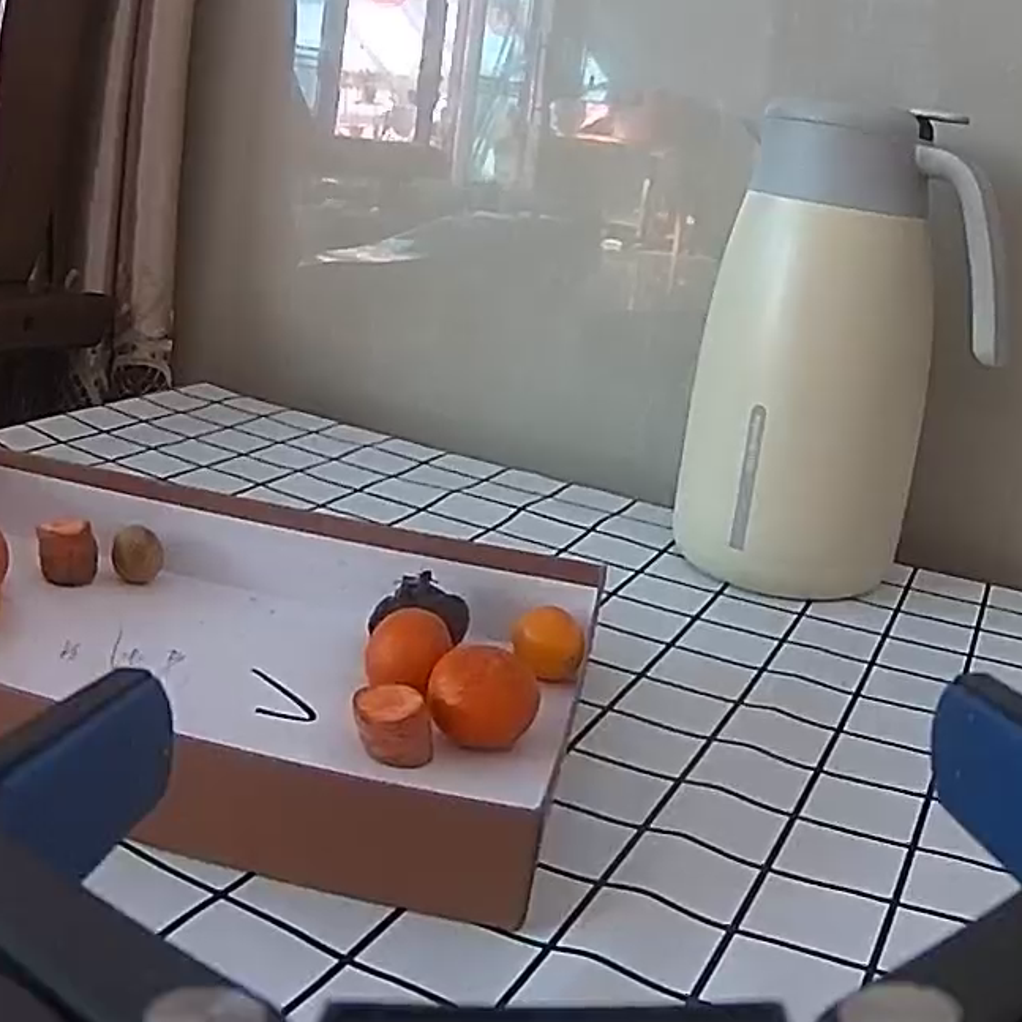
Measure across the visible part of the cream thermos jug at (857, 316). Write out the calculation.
Physical size ≈ 26.8 cm
Endpoints: (804, 596), (897, 109)
Size in pixels = √((897 − 804)² + (596 − 109)²) = 496 px
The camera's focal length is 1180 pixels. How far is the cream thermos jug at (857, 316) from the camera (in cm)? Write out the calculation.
Distance = focal length × physical size ÷ size in pixels = 1180 × 26.8 ÷ 496 = 63.8 cm
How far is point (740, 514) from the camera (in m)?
0.634
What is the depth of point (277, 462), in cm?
76.4
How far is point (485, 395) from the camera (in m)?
0.859
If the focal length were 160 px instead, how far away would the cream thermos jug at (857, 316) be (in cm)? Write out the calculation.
Distance = focal length × physical size ÷ size in pixels = 160 × 26.8 ÷ 496 = 8.6 cm
